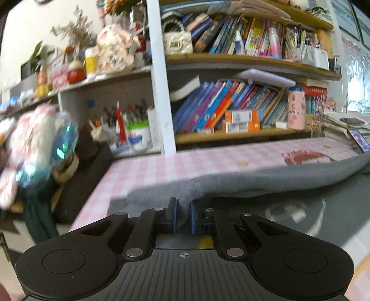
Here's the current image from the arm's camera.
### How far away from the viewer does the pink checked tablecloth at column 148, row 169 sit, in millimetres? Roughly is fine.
480

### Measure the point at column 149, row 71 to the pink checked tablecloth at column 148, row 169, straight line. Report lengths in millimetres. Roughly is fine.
362

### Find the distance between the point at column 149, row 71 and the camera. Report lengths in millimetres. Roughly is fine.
565

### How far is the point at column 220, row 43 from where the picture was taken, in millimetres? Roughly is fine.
550

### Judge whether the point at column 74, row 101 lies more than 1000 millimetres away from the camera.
No.

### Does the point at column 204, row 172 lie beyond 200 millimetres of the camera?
Yes.

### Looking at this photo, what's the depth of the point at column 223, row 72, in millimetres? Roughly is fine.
640

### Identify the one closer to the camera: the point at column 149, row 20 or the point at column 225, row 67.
point at column 149, row 20

